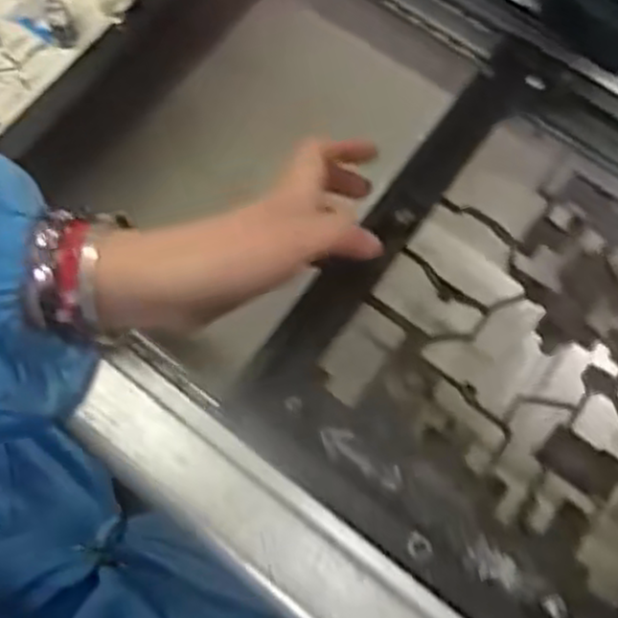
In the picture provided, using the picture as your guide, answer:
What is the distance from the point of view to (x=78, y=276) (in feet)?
1.016

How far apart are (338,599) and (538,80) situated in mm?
281

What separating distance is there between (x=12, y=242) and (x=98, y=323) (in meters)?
0.051

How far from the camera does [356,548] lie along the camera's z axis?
345 mm

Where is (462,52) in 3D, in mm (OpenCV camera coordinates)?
(96, -163, 466)

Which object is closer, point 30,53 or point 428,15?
point 30,53

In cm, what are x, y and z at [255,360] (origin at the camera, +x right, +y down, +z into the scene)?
(-2.6, 2.4, 36.8)

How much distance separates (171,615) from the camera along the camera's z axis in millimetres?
476

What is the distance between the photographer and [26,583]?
1.463 ft

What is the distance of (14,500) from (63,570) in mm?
81

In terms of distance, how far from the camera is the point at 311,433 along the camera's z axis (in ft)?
1.195

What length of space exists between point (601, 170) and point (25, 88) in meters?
0.320

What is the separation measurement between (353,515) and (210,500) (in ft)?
0.216

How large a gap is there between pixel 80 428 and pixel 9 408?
0.040m

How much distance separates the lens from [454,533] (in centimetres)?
35.6

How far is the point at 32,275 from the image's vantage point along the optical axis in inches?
12.02

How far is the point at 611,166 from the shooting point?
410 millimetres

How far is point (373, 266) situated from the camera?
1.238 feet

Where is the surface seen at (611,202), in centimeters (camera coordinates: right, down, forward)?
(16.2, -5.8, 40.6)
